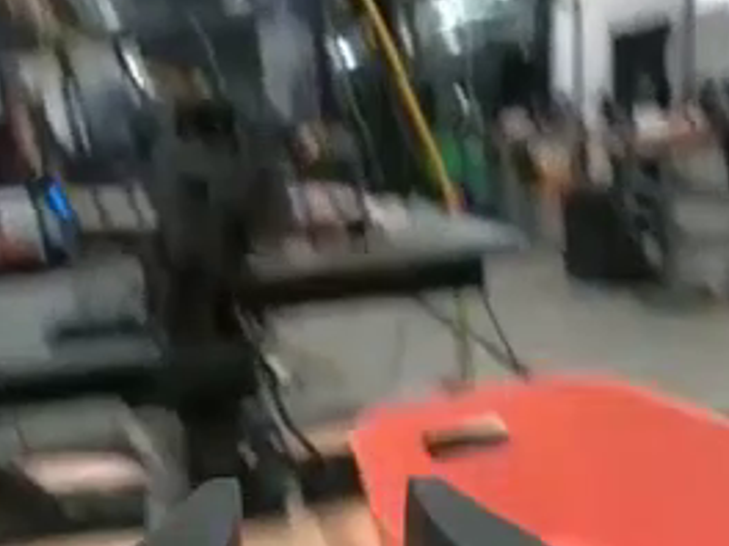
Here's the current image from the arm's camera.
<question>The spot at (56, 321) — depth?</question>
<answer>1080 mm, roughly.</answer>
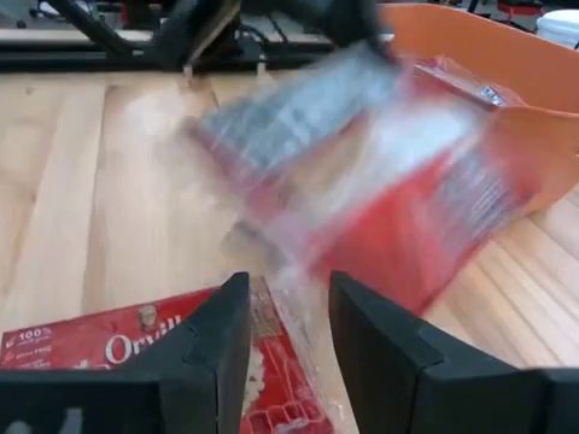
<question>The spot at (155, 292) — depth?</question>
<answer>261 mm, roughly.</answer>
